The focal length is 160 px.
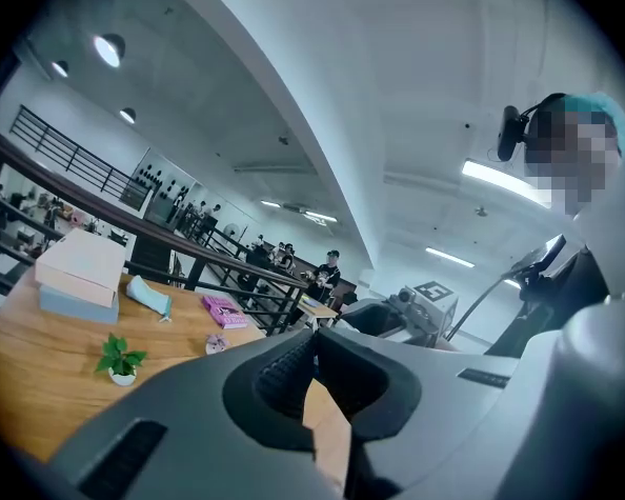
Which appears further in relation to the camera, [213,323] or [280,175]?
[280,175]

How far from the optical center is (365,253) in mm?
3640

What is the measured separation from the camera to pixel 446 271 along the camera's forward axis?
13.065ft

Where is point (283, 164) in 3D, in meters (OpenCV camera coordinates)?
(-0.814, -2.411, 4.132)

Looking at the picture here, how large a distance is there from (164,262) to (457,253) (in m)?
8.27

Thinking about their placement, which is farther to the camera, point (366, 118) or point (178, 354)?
point (366, 118)

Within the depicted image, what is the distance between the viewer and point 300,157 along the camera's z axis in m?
3.54

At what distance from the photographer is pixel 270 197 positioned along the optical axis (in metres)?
5.72

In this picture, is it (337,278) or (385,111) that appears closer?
(385,111)

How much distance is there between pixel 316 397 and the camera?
468 millimetres

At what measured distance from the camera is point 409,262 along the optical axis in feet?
14.88

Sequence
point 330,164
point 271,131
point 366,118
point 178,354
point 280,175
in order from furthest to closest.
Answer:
point 280,175, point 271,131, point 366,118, point 330,164, point 178,354

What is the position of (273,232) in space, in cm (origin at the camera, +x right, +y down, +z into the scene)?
(-143.5, -65.4, 565.5)

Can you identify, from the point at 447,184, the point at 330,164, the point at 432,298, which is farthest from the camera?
the point at 447,184

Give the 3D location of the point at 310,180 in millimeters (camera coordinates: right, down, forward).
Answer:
(-44, -1975, 4289)

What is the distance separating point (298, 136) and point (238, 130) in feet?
11.45

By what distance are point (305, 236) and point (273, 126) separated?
3642mm

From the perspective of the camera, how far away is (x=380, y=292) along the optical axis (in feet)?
15.37

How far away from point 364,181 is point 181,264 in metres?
4.83

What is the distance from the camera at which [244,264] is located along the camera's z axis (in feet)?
3.69

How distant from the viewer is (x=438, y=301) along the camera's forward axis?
199mm

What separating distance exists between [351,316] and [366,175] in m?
2.44

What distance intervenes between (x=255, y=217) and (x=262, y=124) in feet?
10.67
